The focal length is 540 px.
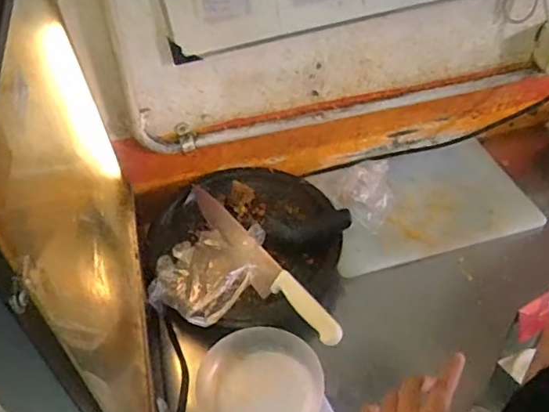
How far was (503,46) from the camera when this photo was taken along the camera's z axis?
896 millimetres

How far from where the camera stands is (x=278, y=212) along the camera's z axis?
88.5 cm

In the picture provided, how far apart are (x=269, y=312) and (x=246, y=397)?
12.9 centimetres

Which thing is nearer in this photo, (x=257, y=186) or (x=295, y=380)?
(x=295, y=380)

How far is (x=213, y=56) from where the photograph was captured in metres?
0.763

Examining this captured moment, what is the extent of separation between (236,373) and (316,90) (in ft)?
1.467

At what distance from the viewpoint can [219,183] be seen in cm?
88.8

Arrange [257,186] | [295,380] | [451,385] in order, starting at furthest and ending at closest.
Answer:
[257,186]
[295,380]
[451,385]

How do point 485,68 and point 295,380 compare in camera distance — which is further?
point 485,68

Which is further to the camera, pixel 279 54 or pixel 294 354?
pixel 279 54

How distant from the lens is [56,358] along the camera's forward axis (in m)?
0.294

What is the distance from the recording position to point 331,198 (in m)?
0.889

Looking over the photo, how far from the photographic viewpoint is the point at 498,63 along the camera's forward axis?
3.009 feet

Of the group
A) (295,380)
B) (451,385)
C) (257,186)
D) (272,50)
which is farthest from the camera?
(257,186)

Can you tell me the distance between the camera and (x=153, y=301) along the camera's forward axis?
734 mm

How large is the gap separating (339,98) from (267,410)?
1.623ft

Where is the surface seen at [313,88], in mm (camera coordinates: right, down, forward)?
(61, -183, 854)

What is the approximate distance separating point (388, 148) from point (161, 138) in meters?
0.409

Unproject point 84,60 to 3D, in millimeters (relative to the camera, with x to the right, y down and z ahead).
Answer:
(-256, -196, 721)

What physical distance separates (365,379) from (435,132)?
18.45 inches

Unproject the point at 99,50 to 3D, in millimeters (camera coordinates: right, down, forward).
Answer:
(-235, -209, 719)

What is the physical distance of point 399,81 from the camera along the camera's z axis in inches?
35.21

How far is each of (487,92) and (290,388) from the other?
2.011 feet
